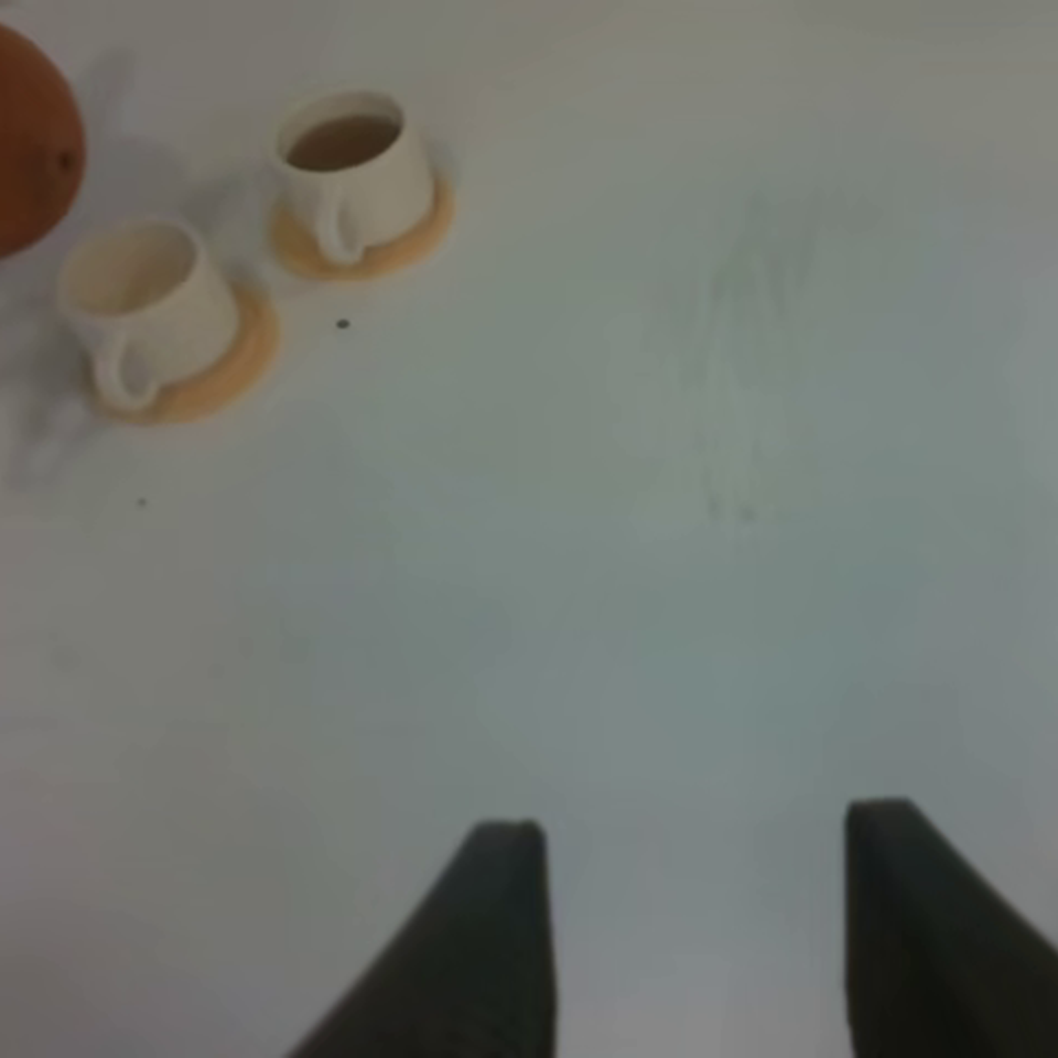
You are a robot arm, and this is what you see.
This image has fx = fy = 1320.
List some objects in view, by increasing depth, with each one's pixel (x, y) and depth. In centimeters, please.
1. white cup: [146, 300], 53.1 cm
2. round wooden coaster: [254, 347], 53.3 cm
3. white cup: [358, 206], 54.3 cm
4. round wooden coaster: [294, 247], 57.3 cm

